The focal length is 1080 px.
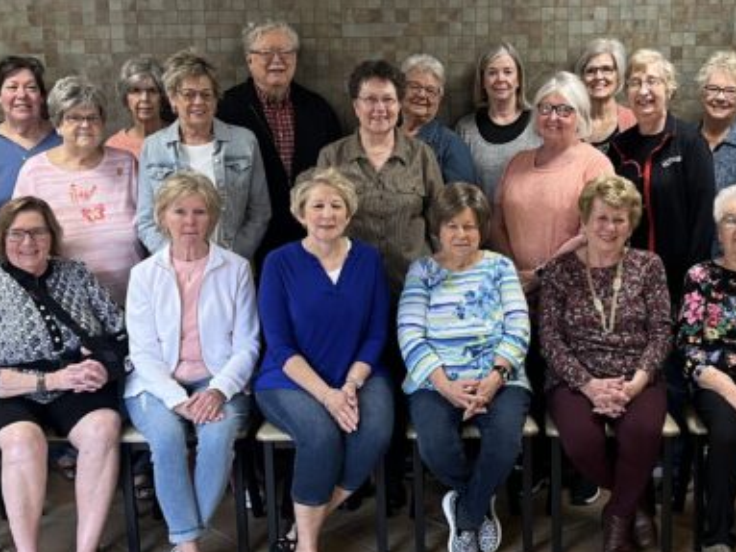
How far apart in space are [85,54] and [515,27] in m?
1.86

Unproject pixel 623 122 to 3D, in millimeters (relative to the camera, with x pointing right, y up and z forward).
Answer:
(984, 591, 4122)

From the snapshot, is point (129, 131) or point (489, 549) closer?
point (489, 549)

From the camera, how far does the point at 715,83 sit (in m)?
4.09

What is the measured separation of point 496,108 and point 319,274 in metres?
1.15

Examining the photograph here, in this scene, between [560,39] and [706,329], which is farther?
[560,39]

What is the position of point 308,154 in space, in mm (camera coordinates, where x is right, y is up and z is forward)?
(-232, 480, 4355)

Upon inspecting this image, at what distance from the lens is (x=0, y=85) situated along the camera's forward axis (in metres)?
4.17

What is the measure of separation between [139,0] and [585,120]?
206 centimetres

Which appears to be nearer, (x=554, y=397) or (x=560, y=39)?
(x=554, y=397)

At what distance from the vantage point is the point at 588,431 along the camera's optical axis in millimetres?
3427

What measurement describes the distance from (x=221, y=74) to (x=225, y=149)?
95 centimetres

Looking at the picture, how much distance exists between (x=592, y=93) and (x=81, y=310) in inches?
80.6

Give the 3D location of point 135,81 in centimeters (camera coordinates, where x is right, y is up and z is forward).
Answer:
(-88, 73, 422)

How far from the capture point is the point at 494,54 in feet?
13.7

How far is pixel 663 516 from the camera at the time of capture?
3533 millimetres

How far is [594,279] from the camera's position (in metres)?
3.58

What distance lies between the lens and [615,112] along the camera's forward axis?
4191 millimetres

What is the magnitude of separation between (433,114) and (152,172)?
1087 mm

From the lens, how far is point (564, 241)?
3.83 m

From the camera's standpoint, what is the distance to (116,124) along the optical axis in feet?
16.1
